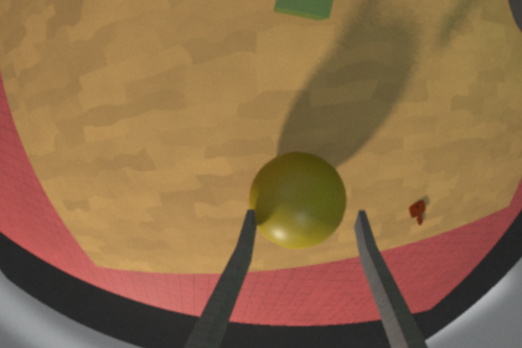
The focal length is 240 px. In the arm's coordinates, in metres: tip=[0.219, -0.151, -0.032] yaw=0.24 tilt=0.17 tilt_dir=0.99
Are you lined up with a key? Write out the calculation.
Key: pixel (418, 211)
Where the gripper would land: (295, 170)
Error right in the image ≈ 0.132 m
Error up in the image ≈ -0.061 m
Image right, in the arm's axes = (cos(yaw), sin(yaw)) = (cos(0.24), sin(0.24)) = (0.971, 0.238)
Image up, in the arm's axes = (-sin(yaw), cos(yaw)) = (-0.238, 0.971)
Move = error right · image right + error up · image up = 0.132 · (0.971, 0.238) + (-0.061) · (-0.238, 0.971) = (0.143, -0.028) m
Goal = tip + move = (0.219, -0.151) + (0.143, -0.028) = (0.362, -0.179) m
Distance to move = √(0.143² + (-0.028)²) = 0.146 m
Lined up (within 0.02 m)? 0.146 ≥ 0.02, so no
